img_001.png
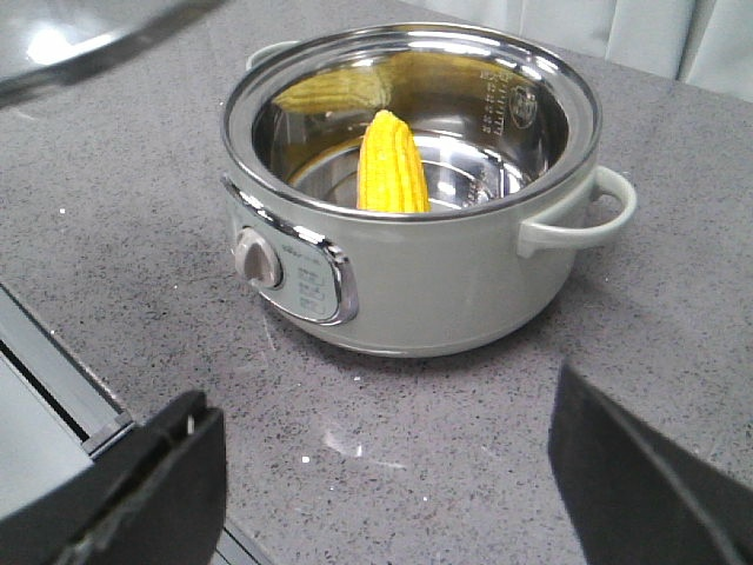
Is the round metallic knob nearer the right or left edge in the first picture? left
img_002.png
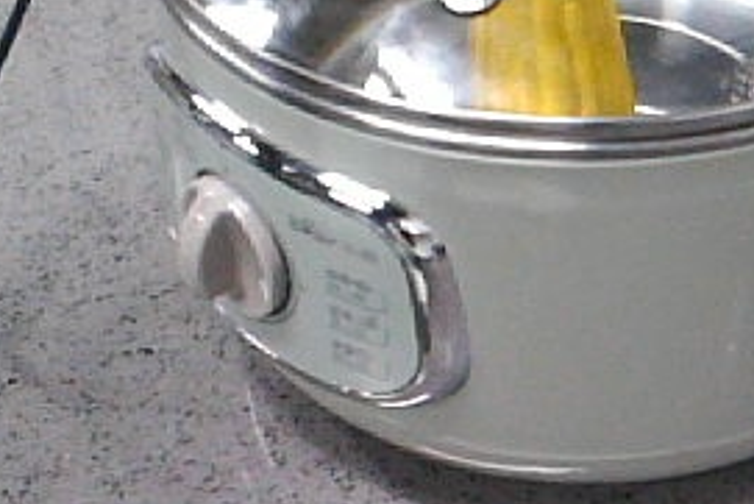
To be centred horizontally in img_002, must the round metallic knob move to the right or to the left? right
